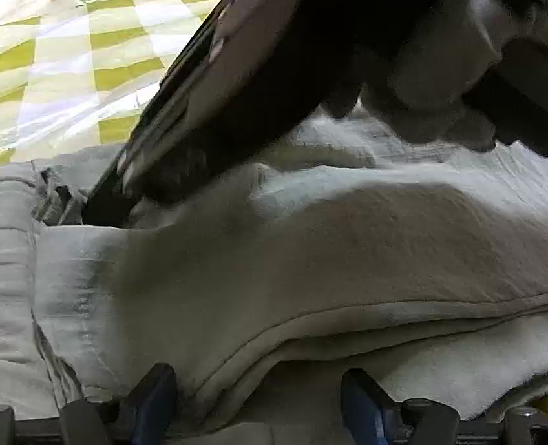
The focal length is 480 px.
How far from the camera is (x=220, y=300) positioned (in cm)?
14.8

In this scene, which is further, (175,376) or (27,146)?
(27,146)

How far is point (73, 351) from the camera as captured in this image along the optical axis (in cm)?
14.6

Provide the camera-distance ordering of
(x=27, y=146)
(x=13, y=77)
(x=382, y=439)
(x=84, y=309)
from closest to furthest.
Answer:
(x=382, y=439), (x=84, y=309), (x=27, y=146), (x=13, y=77)

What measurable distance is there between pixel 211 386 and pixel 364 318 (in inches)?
1.92

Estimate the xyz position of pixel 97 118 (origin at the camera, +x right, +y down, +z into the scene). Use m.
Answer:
(-0.111, -0.068, 0.291)

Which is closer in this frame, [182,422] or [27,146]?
[182,422]

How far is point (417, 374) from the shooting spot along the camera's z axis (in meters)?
0.146

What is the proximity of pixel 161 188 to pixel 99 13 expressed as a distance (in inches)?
17.92

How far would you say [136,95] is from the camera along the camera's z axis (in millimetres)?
316

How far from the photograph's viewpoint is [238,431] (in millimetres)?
127

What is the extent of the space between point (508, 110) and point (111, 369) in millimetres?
149

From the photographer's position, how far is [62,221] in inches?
7.64

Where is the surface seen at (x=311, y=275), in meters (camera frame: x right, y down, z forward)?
(0.011, 0.016, 0.147)

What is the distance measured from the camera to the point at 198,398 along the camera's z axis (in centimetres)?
13.0

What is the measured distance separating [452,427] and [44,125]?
293 mm

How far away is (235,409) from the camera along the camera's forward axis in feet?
0.436

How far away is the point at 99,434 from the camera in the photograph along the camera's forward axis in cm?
8.1

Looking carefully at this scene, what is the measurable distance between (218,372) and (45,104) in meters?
0.265

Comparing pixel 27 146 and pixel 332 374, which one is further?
pixel 27 146

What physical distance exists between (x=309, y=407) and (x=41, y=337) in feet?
0.312

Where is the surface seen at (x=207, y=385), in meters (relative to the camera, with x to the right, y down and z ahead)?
(-0.019, 0.046, 0.130)

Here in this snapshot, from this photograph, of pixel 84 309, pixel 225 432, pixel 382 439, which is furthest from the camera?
pixel 84 309
